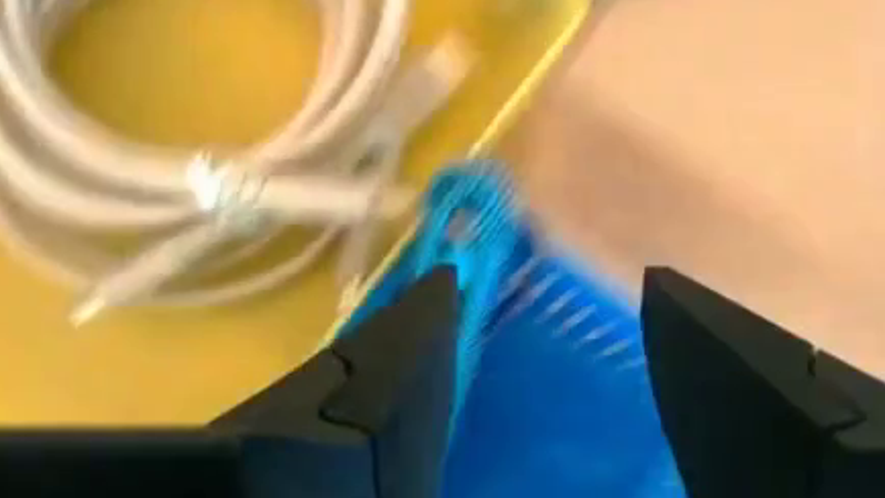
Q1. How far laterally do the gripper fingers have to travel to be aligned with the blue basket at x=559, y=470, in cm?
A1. right: 1.1 cm

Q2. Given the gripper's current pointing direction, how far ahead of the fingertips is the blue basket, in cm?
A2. about 7.2 cm

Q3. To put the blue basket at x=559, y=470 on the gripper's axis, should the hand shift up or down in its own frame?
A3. down

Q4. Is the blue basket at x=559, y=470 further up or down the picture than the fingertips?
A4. down

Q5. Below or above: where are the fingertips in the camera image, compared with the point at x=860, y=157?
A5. below

